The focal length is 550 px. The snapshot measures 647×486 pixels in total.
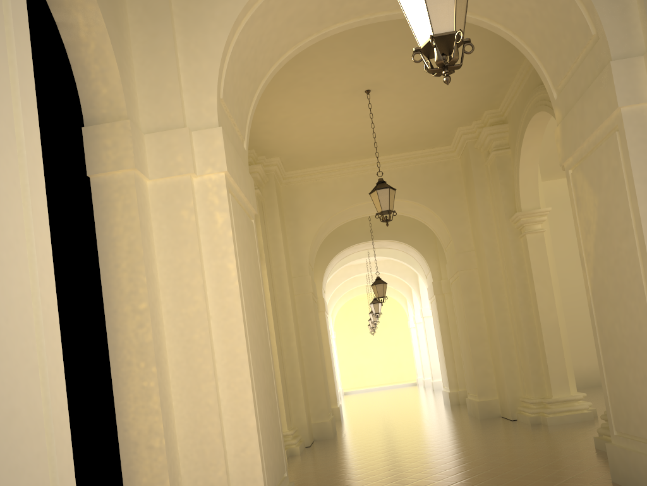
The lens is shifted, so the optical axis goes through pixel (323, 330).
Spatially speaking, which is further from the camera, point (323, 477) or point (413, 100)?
point (413, 100)

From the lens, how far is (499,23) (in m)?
6.32

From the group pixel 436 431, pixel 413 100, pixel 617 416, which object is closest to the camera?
pixel 617 416

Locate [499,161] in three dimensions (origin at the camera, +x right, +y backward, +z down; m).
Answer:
(3.72, -11.69, -3.59)

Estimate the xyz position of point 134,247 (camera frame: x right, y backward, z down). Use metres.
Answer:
(-1.62, -4.74, -0.72)

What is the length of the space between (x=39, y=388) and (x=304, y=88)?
918 cm

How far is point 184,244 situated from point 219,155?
2.93 ft

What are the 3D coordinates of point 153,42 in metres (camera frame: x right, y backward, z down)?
(-1.58, -5.17, -2.70)

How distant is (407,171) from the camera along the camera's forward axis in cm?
1361

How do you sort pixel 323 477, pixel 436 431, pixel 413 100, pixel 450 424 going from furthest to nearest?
1. pixel 450 424
2. pixel 436 431
3. pixel 413 100
4. pixel 323 477

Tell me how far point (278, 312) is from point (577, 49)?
8308 millimetres

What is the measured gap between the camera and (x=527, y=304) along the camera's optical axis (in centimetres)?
1147

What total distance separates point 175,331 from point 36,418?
130 inches

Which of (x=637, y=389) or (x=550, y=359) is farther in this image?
(x=550, y=359)

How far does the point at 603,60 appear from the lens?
5.09 meters

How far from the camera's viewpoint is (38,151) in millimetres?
1962

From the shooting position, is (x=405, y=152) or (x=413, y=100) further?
(x=405, y=152)

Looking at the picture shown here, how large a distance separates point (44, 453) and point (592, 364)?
18.2 metres

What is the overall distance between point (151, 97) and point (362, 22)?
2.88 m

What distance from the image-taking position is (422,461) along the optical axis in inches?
345

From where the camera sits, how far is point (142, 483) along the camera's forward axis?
4.61 m

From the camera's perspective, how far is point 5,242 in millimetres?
1697

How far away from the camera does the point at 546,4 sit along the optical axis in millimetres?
5555
